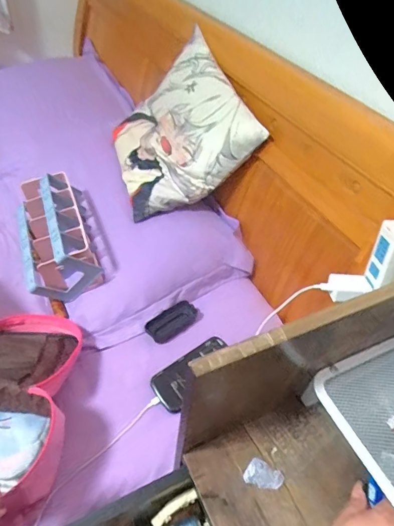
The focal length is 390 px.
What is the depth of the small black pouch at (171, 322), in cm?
81.3
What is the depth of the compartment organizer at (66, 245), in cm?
85.5
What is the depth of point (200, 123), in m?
0.869
